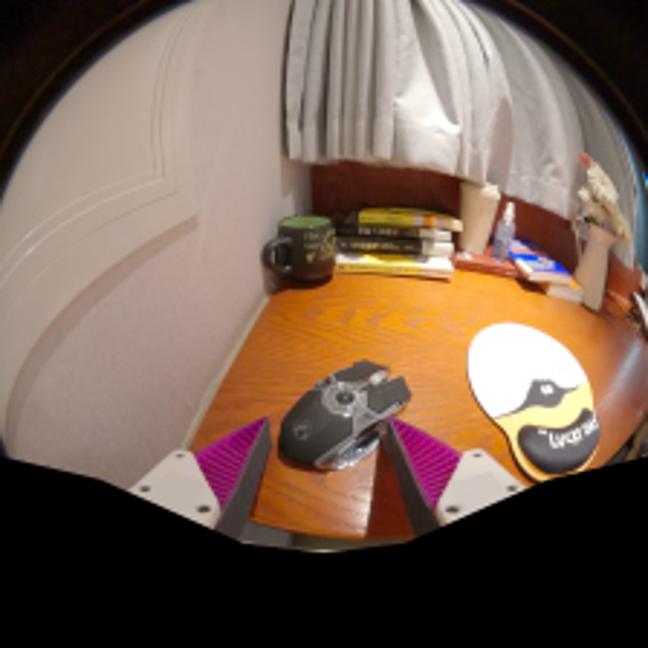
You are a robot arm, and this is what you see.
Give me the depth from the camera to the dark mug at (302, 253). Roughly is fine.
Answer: 14 inches
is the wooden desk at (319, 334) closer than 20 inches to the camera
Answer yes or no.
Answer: yes
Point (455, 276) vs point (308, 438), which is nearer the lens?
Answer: point (308, 438)
